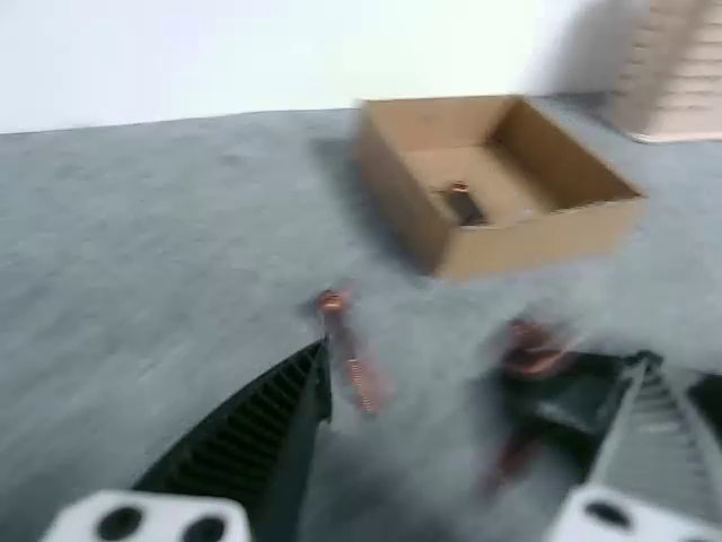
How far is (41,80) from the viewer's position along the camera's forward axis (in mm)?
393

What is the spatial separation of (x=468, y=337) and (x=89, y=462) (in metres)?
0.19

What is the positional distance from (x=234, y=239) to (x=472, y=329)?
14.9cm

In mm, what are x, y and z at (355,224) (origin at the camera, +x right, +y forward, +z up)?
(-3, 330, 30)

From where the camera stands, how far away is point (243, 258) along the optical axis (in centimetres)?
29.7

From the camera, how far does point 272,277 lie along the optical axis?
0.949ft

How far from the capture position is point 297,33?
454 mm

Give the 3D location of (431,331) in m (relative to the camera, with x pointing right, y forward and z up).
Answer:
(0.039, 0.278, -0.033)

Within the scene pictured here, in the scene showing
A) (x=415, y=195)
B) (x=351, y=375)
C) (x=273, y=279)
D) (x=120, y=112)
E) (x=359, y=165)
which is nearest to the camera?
(x=351, y=375)

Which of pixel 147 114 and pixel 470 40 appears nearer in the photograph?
pixel 147 114

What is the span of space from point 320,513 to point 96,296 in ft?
0.52

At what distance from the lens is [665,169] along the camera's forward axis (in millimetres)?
426

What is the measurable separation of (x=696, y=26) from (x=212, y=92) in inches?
17.68

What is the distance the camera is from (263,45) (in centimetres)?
44.8

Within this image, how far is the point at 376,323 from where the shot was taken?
0.907ft

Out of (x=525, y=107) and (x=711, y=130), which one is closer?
(x=525, y=107)

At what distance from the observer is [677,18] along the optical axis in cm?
47.9

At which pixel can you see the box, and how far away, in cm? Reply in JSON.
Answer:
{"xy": [531, 233], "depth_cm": 32.0}
